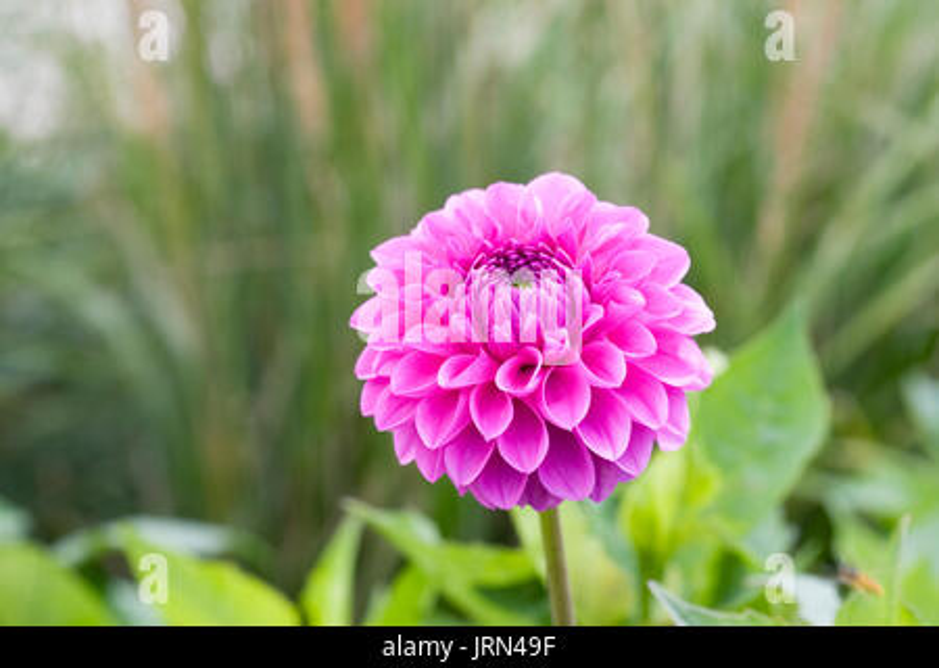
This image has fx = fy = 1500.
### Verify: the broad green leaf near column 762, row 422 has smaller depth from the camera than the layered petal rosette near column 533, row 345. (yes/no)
no

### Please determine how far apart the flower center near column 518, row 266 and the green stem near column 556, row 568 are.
8.6 cm

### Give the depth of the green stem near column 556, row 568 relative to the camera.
42.6 cm

